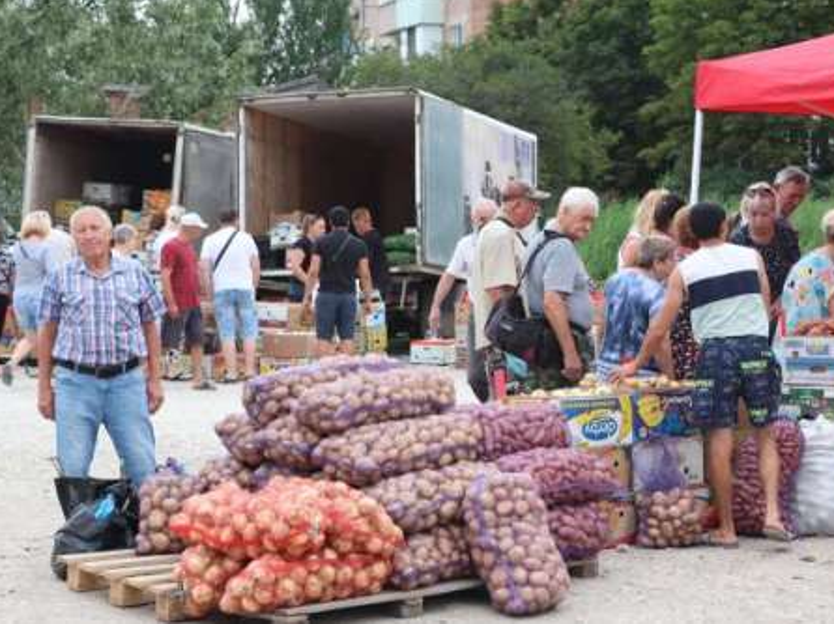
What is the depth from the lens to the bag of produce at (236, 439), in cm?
746.5
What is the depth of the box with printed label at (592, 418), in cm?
815.6
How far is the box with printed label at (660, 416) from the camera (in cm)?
839.1
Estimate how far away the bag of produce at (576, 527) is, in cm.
757.4
